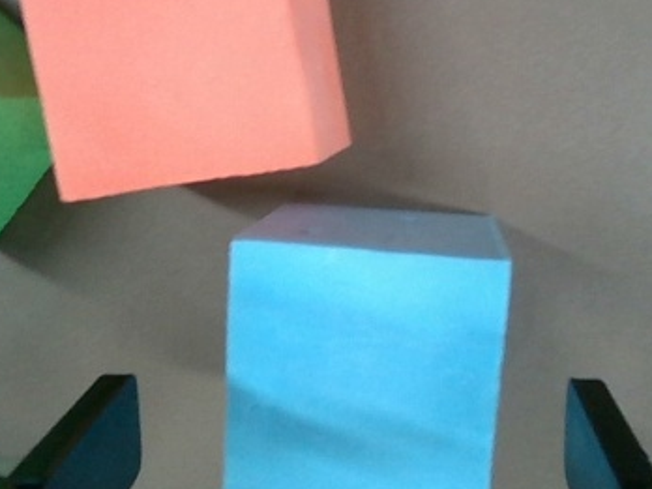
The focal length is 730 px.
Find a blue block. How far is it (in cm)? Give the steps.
Pixel: (368, 313)
Edge pixels: (227, 352), (498, 371)
Size in the image = sqrt((498 - 227)^2 + (371 - 352)^2) = 272 px
True size: about 5.9 cm
Distance = focal length * true size / size in the image = 730 * 5.9 / 272 = 15.8 cm
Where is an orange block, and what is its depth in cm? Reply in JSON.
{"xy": [180, 29], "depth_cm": 15.7}
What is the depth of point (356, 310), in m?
0.16
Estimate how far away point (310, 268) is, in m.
0.16
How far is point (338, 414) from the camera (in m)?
0.16
